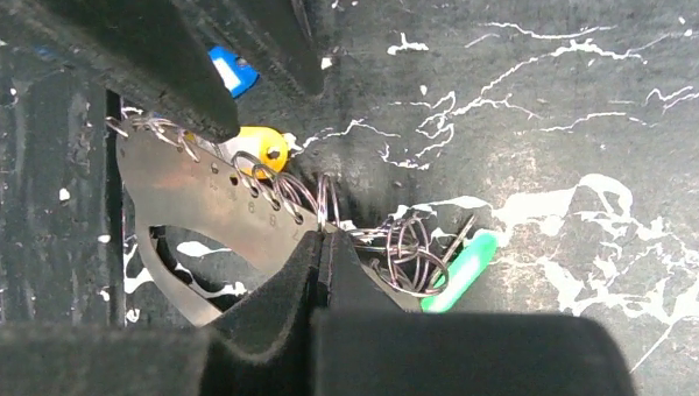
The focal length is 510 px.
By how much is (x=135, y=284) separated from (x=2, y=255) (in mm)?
75

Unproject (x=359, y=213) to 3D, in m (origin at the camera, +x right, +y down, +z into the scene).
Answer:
(0.004, 0.006, 0.211)

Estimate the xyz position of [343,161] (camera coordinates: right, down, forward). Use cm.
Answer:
(-0.3, -1.6, 21.2)

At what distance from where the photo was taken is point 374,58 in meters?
0.21

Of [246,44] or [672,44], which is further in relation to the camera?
[672,44]

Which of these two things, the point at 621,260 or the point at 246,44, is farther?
the point at 621,260

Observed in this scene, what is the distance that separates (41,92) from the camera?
9.49 inches

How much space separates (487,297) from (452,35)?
0.11 meters

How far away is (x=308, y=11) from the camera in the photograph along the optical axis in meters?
0.21

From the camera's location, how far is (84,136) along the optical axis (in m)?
0.24

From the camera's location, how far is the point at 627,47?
191 mm

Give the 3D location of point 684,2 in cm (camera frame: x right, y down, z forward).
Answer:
(12.7, -7.4, 18.7)

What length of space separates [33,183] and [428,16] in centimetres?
20.1

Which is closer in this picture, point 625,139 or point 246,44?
point 246,44

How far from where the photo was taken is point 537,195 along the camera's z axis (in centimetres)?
19.8

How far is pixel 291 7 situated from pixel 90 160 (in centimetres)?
16.2

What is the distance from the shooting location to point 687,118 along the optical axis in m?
0.19

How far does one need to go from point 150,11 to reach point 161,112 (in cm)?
2.6

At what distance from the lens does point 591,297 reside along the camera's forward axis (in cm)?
19.5

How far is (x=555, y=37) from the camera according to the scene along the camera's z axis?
0.20m

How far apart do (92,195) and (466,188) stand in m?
0.17
